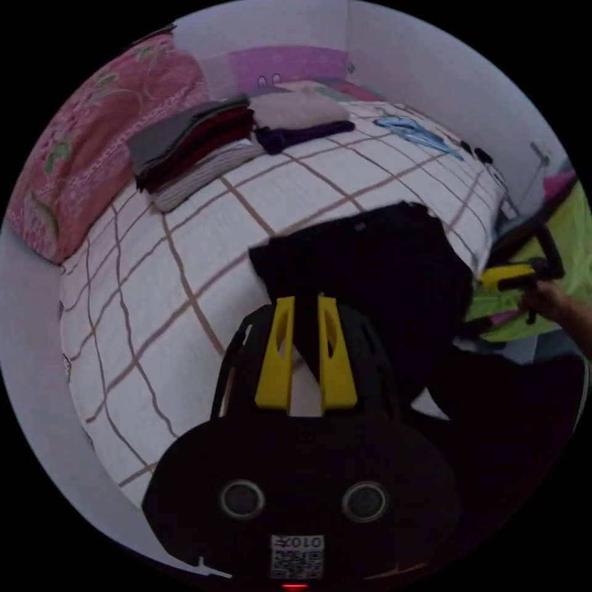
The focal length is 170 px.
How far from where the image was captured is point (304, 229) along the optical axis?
322 millimetres

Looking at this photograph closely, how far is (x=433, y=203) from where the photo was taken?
380mm

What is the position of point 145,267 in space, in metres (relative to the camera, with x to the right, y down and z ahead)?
(-0.397, -0.088, 0.340)

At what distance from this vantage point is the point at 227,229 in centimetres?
35.6

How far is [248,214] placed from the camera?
365 mm

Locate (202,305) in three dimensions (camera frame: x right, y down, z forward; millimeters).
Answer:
(-186, 7, 309)

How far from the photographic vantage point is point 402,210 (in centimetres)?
34.8

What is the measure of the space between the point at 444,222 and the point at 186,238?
0.700 meters

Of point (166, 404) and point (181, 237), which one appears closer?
point (166, 404)

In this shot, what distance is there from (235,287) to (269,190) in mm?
268

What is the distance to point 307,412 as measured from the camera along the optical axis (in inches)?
10.16

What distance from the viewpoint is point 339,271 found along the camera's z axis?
11.68 inches

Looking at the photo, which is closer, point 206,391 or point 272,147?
point 206,391

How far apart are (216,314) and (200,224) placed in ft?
0.797

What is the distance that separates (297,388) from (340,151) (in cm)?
68.4

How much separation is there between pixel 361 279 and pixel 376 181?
1.117ft

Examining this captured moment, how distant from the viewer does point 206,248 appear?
34.5 centimetres

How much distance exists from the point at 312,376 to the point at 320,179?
0.469m

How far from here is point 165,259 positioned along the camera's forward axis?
344 mm

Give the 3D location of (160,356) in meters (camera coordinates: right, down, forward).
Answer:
(-0.286, 0.114, 0.282)
